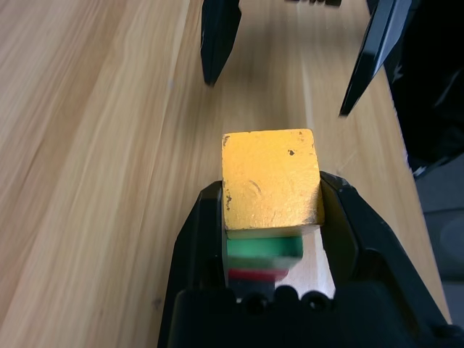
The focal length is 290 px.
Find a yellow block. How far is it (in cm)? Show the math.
Pixel: (271, 179)
Endpoints: (222, 186), (320, 180)
Span in pixels = sqrt((320 - 222)**2 + (186 - 180)**2) = 98 px
Actual span ~ 4.0 cm
Depth = focal length * actual span / span in pixels = 290 * 4.0 / 98 = 11.8 cm
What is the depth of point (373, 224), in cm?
8.8
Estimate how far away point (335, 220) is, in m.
0.101
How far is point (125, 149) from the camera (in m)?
0.258
